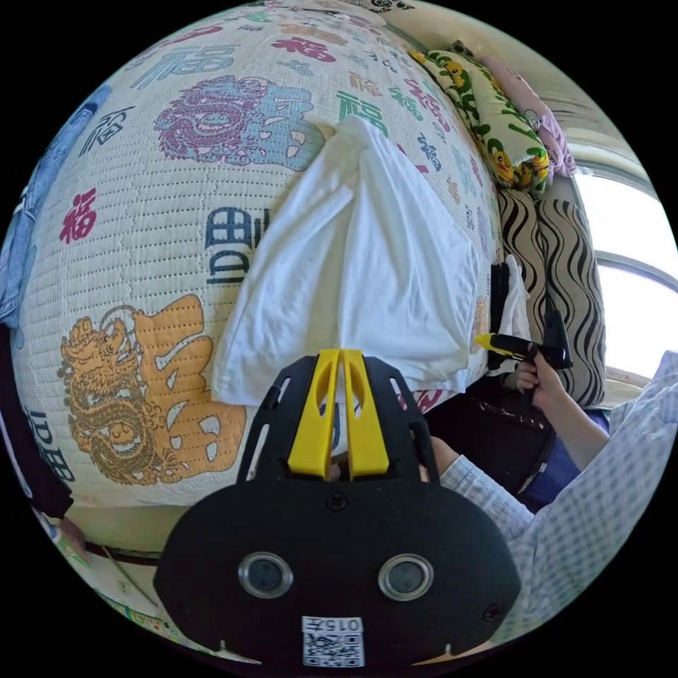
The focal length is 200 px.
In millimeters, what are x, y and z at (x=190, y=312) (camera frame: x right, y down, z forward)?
(-110, -25, 117)

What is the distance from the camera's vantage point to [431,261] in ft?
0.780

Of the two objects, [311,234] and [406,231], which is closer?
[311,234]

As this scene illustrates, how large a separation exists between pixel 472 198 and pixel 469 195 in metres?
0.036

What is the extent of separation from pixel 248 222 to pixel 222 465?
20.8 centimetres

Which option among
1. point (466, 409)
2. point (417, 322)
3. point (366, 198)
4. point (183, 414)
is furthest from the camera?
point (466, 409)

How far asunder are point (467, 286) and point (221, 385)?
401 mm

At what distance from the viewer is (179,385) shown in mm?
119

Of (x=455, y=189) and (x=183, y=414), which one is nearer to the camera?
(x=183, y=414)

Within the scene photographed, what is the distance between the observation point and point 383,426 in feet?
0.239

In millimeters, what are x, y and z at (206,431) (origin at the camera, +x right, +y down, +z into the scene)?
(-113, 71, 133)

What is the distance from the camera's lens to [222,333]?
135 millimetres

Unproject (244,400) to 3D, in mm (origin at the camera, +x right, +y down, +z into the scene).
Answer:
(-77, 42, 142)

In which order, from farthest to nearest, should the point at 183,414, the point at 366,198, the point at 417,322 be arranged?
the point at 417,322 > the point at 366,198 > the point at 183,414

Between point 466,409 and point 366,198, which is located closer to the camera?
point 366,198

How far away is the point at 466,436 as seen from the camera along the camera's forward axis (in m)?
0.573

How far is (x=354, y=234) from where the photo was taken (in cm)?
17.0

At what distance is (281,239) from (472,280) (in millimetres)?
362

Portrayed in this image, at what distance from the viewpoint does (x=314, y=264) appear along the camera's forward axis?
0.158 m

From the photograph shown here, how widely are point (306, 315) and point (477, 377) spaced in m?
0.617

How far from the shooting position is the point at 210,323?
0.128 metres

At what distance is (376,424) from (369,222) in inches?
7.36

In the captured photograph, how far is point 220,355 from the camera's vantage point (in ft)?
0.418
